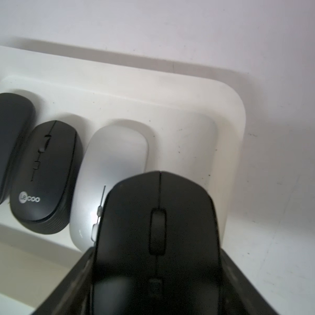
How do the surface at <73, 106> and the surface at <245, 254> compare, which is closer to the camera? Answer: the surface at <245, 254>
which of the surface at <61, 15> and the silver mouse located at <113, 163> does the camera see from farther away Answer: the surface at <61, 15>
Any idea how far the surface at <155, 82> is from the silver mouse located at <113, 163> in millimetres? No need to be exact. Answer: roughly 78 mm
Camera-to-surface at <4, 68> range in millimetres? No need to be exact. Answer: roughly 194 mm
